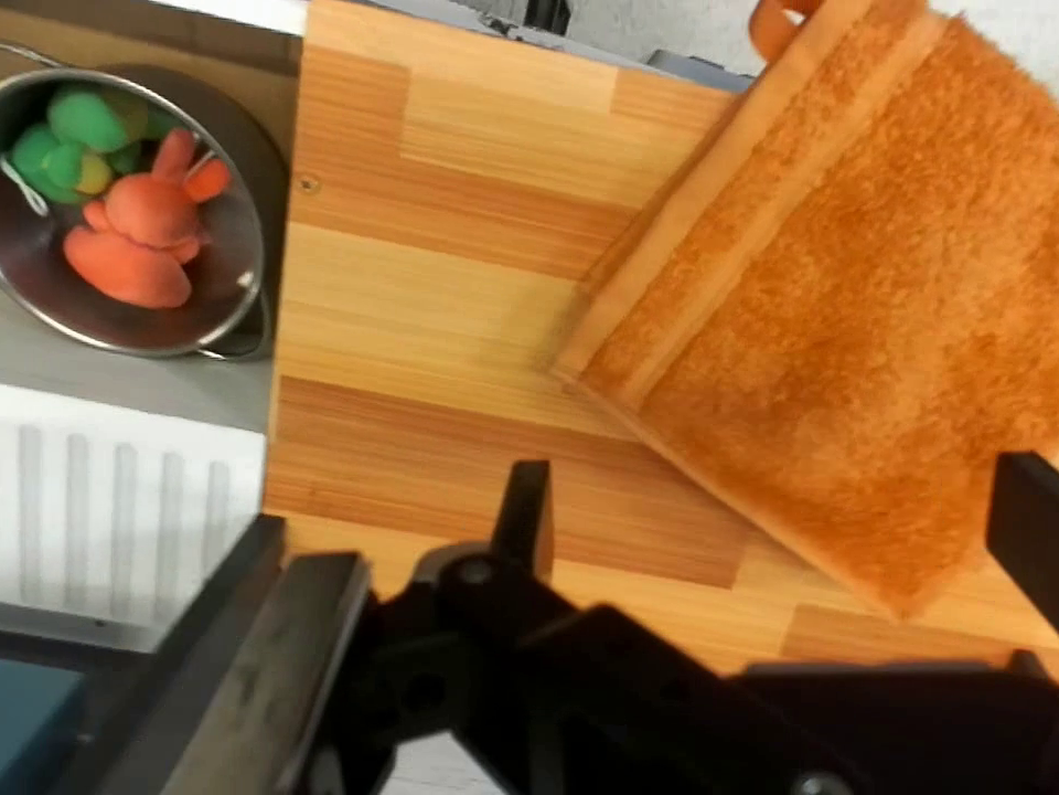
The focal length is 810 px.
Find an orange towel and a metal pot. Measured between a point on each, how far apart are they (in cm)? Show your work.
Orange towel: pixel (889, 294), depth ≈ 29.0 cm
Metal pot: pixel (217, 327), depth ≈ 35.5 cm
Gap in the image plane ≈ 27.4 cm
Depth gap = 35.5 - 29.0 = 6.5 cm
Straight-line distance = sqrt(gap in the image plane^2 + depth gap^2) = sqrt(27.4^2 + 6.5^2) = 28.2 cm
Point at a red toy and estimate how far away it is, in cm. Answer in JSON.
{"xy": [143, 239], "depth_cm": 35.3}
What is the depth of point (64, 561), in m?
0.34
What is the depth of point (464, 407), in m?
0.32
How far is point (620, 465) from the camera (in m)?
0.33
